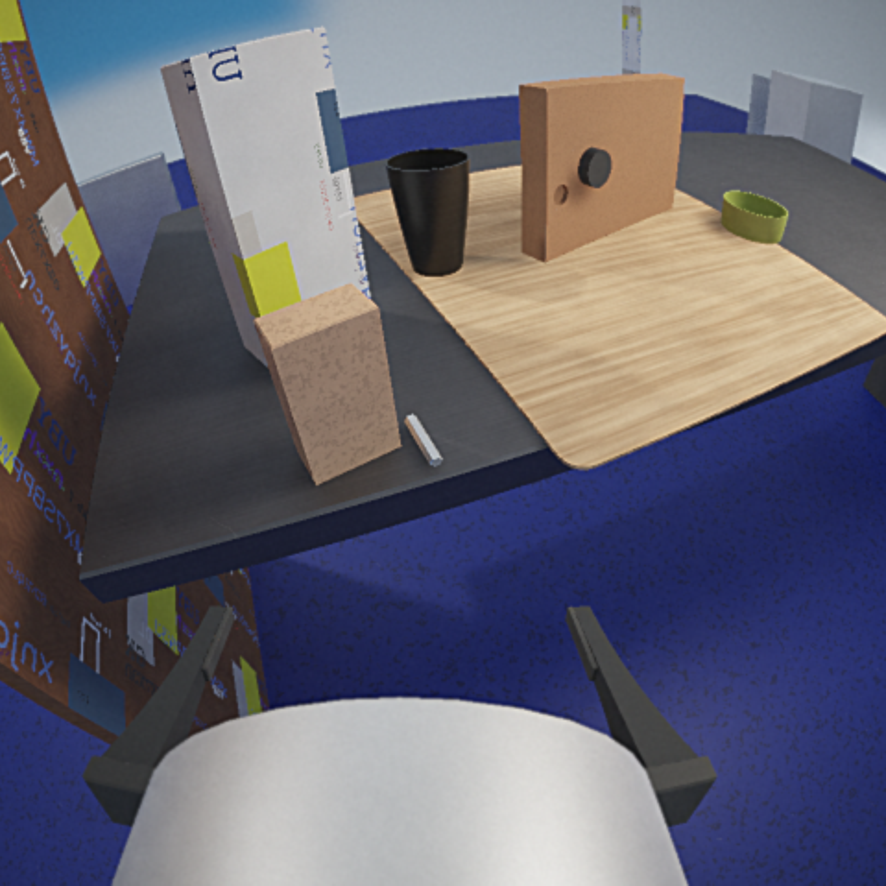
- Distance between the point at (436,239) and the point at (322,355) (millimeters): 186
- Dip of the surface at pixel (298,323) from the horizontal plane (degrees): 0
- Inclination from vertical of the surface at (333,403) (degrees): 0
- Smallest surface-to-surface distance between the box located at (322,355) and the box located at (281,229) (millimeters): 64
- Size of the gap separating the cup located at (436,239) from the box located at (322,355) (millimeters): 139
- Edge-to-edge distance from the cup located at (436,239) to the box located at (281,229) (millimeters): 54
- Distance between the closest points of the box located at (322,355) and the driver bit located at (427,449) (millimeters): 7
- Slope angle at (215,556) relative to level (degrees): 90
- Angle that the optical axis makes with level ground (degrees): 45
